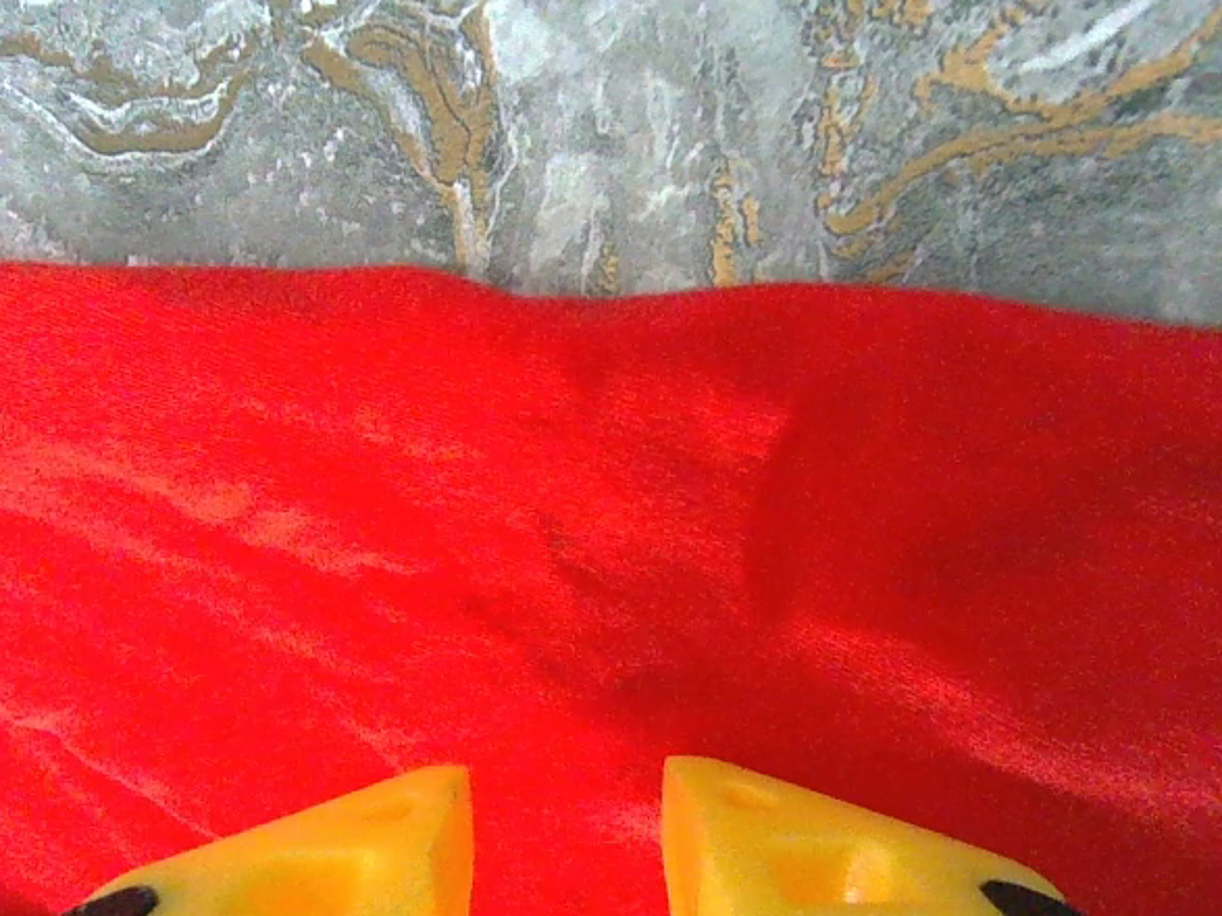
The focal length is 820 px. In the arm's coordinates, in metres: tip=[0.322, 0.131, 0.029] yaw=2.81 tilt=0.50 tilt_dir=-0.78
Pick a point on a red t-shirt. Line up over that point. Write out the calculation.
Red t-shirt: at (513, 575)
Spot straight below the gripper: (595, 765)
Gap right in the picture ≈ -0.010 m
Gap up in the picture ≈ 0.024 m
Picture right, in the arm's axes = (cos(yaw), sin(yaw)) = (cos(2.81), sin(2.81)) = (-0.946, 0.326)
Picture up, in the arm's axes = (-sin(yaw), cos(yaw)) = (-0.326, -0.946)
Move = gap right × picture right + gap up × picture up = -0.010 × (-0.946, 0.326) + 0.024 × (-0.326, -0.946) = (0.002, -0.026) m
Goal = tip + move = (0.322, 0.131) + (0.002, -0.026) = (0.324, 0.105) m
Length of the move = √(0.002² + (-0.026)²) = 0.026 m
Already lined up (within 0.02 m)? 0.026 ≥ 0.02, so no
